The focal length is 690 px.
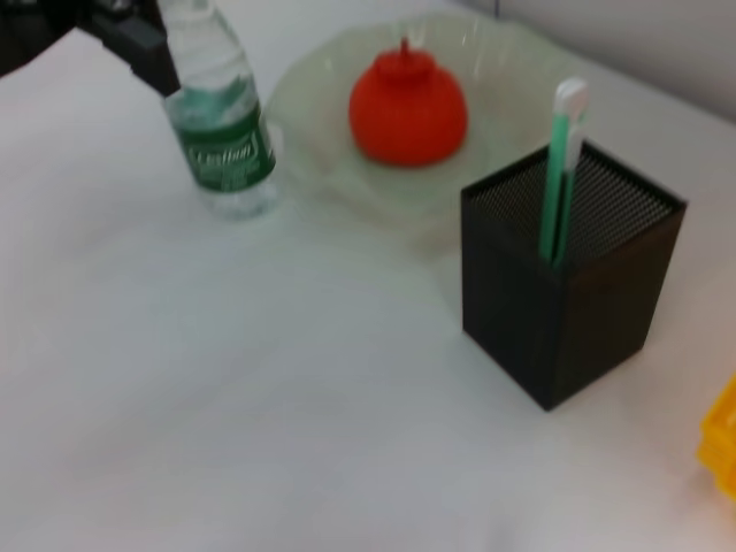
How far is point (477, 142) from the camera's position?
0.517 m

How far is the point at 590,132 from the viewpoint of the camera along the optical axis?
20.34 inches

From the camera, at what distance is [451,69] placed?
54.6cm

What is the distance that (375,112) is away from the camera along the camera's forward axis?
489 millimetres

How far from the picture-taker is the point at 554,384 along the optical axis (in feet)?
1.125

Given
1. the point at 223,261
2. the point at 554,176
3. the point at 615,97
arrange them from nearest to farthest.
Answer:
the point at 554,176 → the point at 223,261 → the point at 615,97

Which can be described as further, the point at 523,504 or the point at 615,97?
the point at 615,97

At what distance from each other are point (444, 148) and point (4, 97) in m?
0.420

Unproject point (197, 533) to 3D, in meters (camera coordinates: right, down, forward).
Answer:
(-0.085, 0.122, 0.336)

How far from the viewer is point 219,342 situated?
41.5 centimetres

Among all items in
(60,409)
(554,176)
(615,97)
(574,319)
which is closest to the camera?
(574,319)

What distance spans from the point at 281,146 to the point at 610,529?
33.9 centimetres

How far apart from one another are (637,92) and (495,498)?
0.359 m

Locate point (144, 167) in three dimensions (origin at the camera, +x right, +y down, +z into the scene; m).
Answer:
(-0.180, -0.086, 0.546)

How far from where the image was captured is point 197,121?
0.432 meters

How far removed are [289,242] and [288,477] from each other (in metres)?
0.172

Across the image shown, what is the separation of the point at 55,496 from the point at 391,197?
27.4 centimetres

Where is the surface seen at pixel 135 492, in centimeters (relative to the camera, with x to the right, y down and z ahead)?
(-12.1, 10.8, 35.4)

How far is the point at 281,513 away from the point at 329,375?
8.1 centimetres

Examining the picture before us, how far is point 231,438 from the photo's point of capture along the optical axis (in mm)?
369

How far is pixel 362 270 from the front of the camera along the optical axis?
0.443 m

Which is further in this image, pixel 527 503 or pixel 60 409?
pixel 60 409

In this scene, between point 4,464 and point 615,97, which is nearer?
point 4,464
